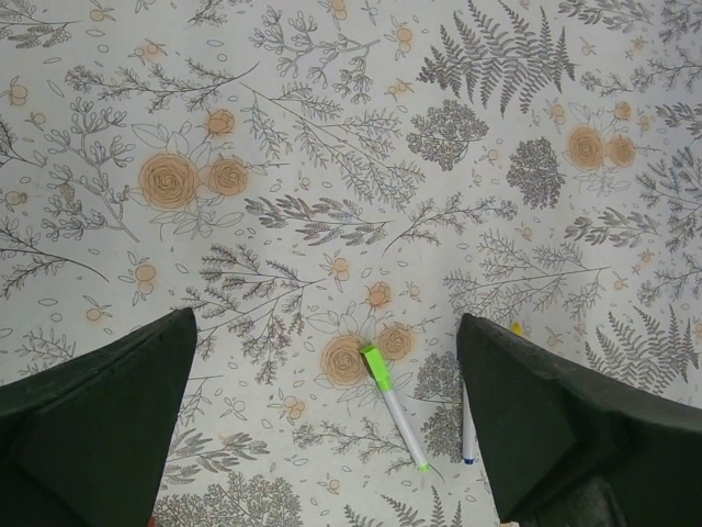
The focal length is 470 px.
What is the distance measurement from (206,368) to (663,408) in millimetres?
295

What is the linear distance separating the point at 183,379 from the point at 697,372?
50.8 centimetres

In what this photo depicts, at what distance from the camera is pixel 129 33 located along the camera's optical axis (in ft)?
1.05

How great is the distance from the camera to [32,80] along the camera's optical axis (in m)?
0.30

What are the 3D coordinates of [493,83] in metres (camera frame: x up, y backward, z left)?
(0.152, -0.406, -0.120)

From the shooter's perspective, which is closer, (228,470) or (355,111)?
(228,470)

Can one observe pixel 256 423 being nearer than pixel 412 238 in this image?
Yes

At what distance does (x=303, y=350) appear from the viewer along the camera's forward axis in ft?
1.14

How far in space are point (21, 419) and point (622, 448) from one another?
3.41 inches

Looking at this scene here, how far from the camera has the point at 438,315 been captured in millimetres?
381

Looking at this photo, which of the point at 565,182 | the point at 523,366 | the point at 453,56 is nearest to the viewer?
the point at 523,366

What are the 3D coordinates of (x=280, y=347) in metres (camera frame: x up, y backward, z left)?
(-0.061, -0.342, 0.052)

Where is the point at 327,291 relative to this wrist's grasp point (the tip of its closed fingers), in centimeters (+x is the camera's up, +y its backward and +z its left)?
(-0.1, -20.5, 1.0)

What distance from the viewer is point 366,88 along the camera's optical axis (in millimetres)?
371

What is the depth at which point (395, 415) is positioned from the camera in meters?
0.36

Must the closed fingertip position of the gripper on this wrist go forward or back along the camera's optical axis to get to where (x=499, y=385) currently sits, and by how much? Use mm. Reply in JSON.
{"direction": "back", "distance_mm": 34}

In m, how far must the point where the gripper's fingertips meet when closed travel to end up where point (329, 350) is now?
0.21

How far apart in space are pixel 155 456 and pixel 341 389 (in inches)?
9.70

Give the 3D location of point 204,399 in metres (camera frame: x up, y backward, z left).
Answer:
(-0.095, -0.324, 0.103)

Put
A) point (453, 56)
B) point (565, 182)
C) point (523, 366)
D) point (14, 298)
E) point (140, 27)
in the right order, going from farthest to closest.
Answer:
point (565, 182), point (453, 56), point (140, 27), point (14, 298), point (523, 366)

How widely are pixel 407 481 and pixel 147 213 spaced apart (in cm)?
27.9

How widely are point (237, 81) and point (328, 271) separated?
15.4 cm

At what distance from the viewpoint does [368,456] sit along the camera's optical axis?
0.36 m

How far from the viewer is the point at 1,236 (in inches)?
11.43

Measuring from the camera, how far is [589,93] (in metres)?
0.44

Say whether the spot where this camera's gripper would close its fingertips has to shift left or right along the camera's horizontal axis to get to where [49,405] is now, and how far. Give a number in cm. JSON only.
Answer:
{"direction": "left", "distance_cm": 4.0}

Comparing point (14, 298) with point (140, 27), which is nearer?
point (14, 298)
